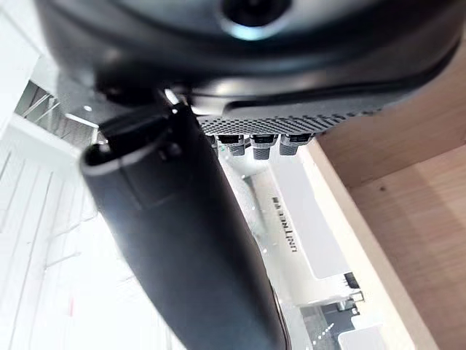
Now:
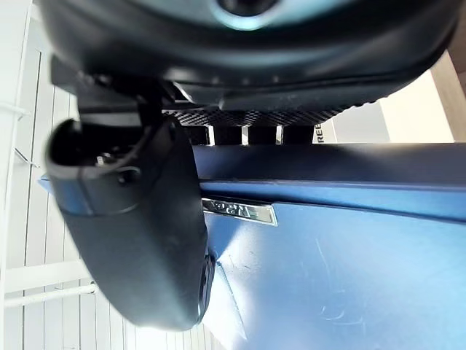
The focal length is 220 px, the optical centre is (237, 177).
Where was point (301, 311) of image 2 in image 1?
out of view
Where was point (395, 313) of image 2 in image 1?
out of view
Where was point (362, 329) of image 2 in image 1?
out of view
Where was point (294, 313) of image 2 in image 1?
out of view
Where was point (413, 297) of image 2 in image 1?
out of view
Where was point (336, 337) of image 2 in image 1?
out of view
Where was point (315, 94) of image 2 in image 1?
on the gripper
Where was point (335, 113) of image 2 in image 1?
on the gripper
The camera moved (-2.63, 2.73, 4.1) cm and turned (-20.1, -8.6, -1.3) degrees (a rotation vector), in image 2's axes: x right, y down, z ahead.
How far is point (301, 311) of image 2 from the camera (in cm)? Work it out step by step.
Match in image 1: out of view, so can't triangulate
Depth by eye ≈ 9.4 cm
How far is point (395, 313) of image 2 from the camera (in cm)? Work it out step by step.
Match in image 1: out of view, so can't triangulate
Depth by eye ≈ 7.2 cm
